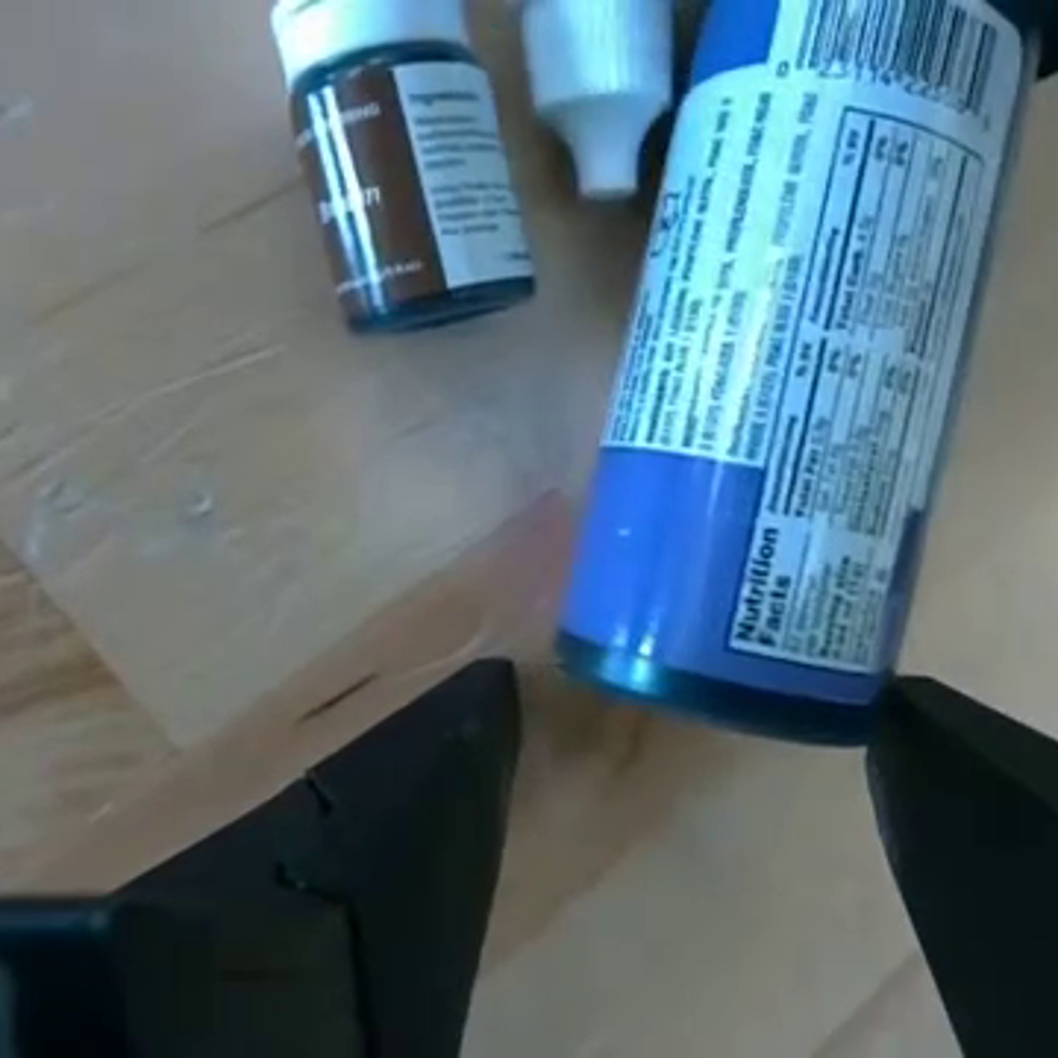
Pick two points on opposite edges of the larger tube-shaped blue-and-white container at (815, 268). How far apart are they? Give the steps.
Real size ≈ 3.3 cm
Opposite edges: (636, 306), (960, 381)
Size in pixels = √((960 - 636)² + (381 - 306)²) = 333 px
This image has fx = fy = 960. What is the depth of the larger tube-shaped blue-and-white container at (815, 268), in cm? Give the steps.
Depth = focal length × real size / size in pixels = 960 × 3.3 / 333 = 9.5 cm
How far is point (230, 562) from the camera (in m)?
0.103
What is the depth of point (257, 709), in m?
0.106
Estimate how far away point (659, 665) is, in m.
0.090
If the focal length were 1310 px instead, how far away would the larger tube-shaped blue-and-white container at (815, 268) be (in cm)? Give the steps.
Depth = focal length × real size / size in pixels = 1310 × 3.3 / 333 = 13.0 cm
